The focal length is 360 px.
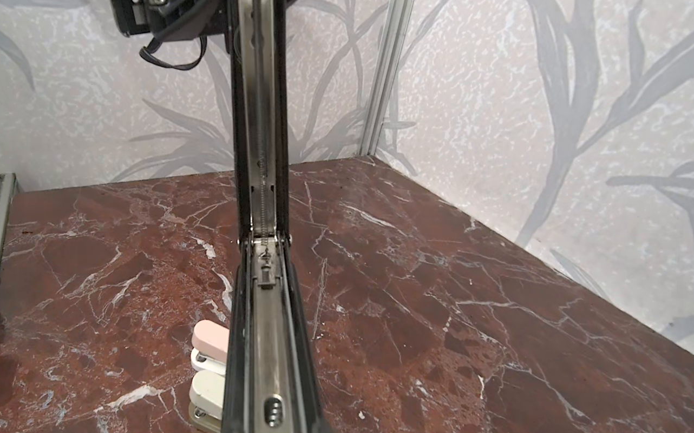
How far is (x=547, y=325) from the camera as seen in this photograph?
498 millimetres

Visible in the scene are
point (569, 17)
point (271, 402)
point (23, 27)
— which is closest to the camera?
point (271, 402)

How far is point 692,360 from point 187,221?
63.8 cm

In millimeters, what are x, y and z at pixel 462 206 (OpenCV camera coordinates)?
(212, -17, 771)

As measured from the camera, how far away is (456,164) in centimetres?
77.0

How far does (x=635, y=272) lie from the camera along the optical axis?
0.585m

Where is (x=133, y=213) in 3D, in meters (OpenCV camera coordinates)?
(-0.315, -0.005, 0.492)

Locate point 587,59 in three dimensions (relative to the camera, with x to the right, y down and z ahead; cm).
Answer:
(32.5, -20.4, 59.7)

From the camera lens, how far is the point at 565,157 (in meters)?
0.632

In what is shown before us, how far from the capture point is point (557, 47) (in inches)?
24.55

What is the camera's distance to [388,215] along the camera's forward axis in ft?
2.137

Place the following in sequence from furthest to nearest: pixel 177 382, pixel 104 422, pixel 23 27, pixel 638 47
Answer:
pixel 638 47, pixel 23 27, pixel 177 382, pixel 104 422

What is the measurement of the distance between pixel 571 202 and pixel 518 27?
0.271 metres

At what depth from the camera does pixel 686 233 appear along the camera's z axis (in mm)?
546

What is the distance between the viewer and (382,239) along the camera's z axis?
0.584 metres

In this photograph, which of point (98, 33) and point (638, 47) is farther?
point (638, 47)

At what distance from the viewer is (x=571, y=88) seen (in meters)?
0.615

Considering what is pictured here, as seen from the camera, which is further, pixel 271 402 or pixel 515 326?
pixel 515 326

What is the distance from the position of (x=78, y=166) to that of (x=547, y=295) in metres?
0.749

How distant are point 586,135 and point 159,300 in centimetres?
62.1

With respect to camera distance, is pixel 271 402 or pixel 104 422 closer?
pixel 271 402

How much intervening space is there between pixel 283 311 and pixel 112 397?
271mm

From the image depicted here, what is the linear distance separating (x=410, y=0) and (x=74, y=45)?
2.074 feet
